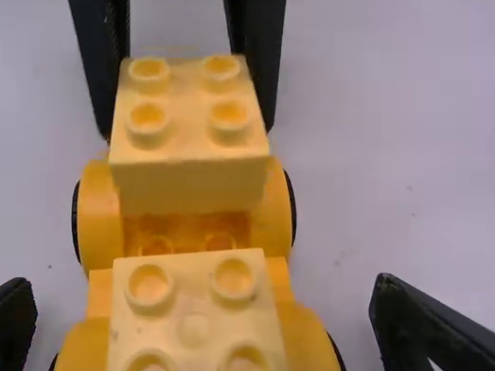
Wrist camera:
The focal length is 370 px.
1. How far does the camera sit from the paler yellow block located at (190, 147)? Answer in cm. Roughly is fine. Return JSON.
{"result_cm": 8}
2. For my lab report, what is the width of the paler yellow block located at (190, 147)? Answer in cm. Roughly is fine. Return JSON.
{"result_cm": 3}
